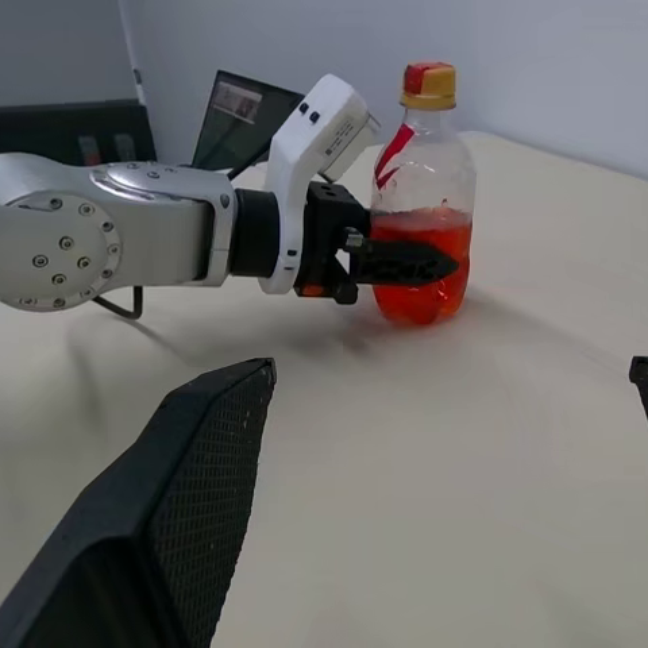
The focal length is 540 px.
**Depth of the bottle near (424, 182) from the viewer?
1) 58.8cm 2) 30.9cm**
2

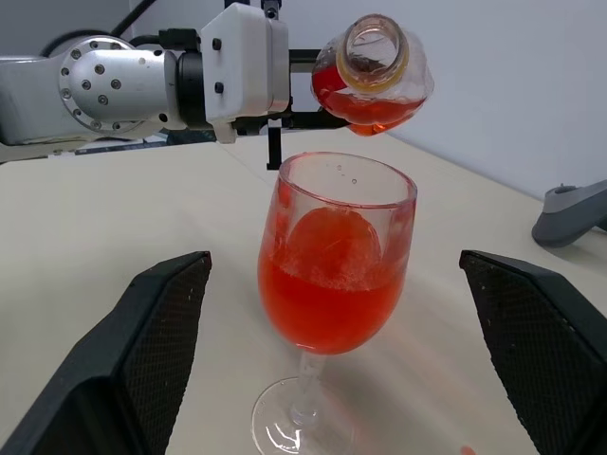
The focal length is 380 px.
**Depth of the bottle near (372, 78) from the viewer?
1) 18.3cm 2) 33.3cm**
1

